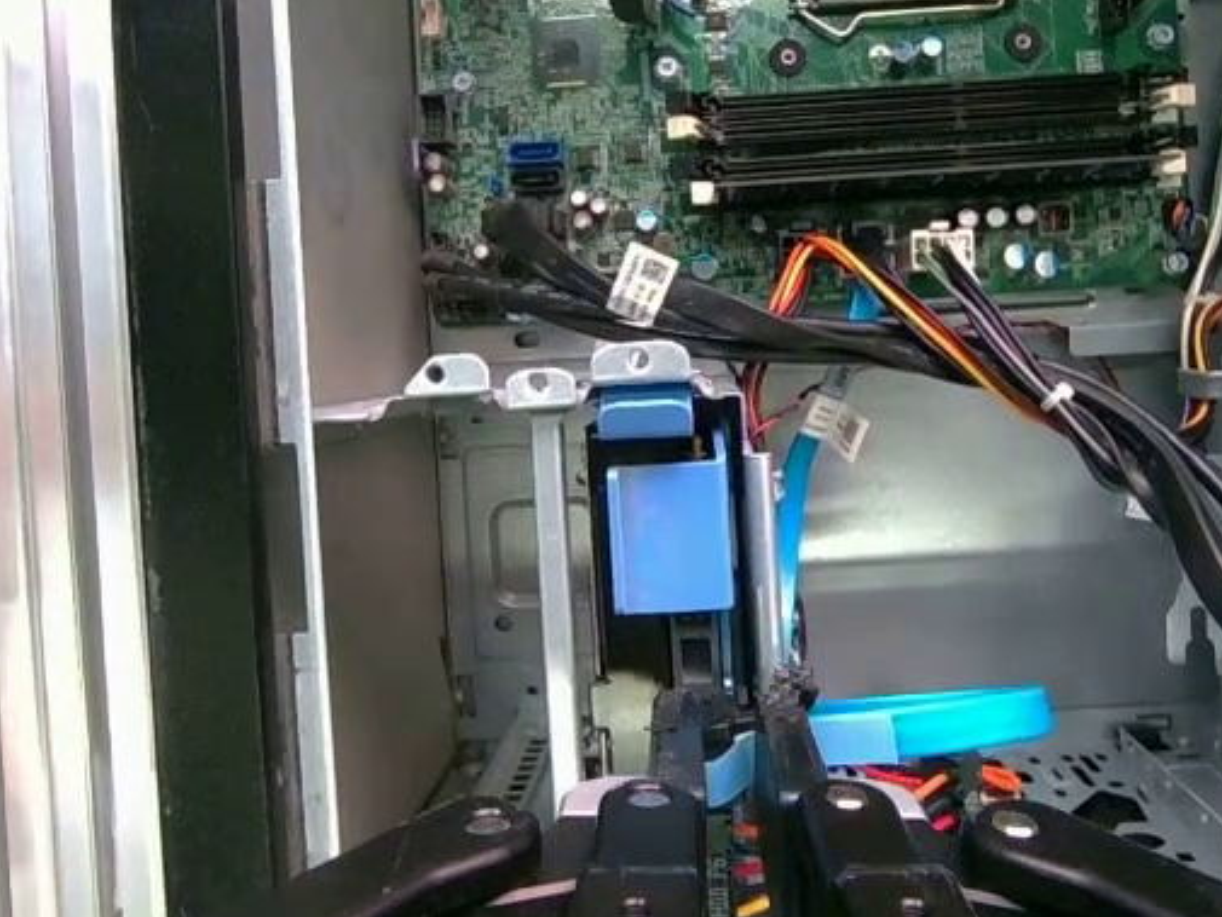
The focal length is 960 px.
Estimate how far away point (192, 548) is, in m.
0.154
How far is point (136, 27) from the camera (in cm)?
15.3
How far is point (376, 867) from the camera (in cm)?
9.6
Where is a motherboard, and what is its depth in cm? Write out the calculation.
Position in the image: (739, 8)
Edges: (414, 31), (1177, 31)
Apparent size = 1177 - 414 = 763 px
Real size ≈ 24.4 cm
Distance from the camera = focal length × real size / apparent size = 960 × 24.4 / 763 = 30.7 cm
